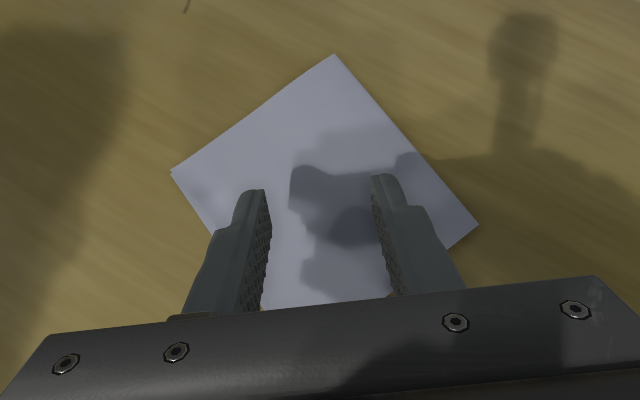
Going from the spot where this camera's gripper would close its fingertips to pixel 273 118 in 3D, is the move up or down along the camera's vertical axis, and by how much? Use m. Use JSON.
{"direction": "up", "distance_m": 0.045}

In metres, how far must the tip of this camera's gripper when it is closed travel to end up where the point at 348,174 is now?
0.040

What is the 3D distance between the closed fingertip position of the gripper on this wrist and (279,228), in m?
0.042

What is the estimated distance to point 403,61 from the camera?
21.1 centimetres

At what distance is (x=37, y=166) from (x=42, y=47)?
0.234 feet

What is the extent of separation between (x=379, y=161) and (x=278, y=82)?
0.233 feet

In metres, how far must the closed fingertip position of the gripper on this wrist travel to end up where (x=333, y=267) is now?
0.044

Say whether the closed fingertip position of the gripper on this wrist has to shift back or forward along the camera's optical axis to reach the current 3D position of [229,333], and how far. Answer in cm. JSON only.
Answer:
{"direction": "back", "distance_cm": 9.1}

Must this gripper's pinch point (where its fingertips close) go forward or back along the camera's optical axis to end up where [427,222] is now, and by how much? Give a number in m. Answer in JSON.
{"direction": "back", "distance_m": 0.043}

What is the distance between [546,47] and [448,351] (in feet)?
0.673

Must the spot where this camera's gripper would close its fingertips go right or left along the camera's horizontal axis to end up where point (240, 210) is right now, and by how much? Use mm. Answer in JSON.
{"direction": "left", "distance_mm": 29}

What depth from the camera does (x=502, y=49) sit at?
20.9 centimetres

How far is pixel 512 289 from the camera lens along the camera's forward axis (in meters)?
0.074

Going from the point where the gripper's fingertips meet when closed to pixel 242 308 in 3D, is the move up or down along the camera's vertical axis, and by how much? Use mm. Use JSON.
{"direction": "down", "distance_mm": 28}

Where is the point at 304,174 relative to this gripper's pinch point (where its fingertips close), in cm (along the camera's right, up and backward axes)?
(-0.8, 1.4, -3.8)

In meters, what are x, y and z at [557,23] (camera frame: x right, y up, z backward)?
(0.128, 0.095, -0.209)

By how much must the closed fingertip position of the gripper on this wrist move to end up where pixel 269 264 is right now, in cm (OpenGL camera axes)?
(-2.5, -3.1, -3.2)

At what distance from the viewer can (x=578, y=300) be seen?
0.069 metres

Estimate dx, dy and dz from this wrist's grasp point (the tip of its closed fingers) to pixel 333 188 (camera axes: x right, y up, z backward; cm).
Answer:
(0.7, 0.7, -3.5)

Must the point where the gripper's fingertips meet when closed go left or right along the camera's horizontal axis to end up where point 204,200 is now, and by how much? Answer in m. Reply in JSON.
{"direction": "left", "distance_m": 0.060}
